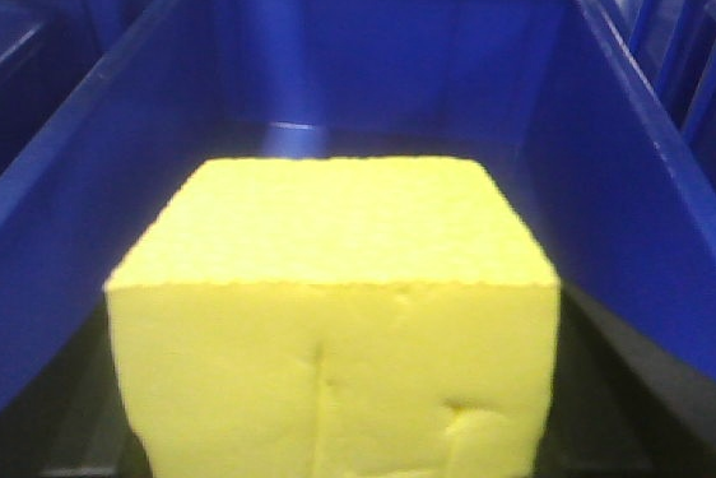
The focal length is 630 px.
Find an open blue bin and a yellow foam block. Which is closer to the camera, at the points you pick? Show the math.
Open blue bin: pixel (43, 212), depth ~ 32.7 cm
Yellow foam block: pixel (333, 312), depth ~ 7.5 cm
Comparison: 7.5 < 32.7
Closer: yellow foam block
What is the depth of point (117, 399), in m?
0.082
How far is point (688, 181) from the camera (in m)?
0.325
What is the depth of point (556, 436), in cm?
8.1
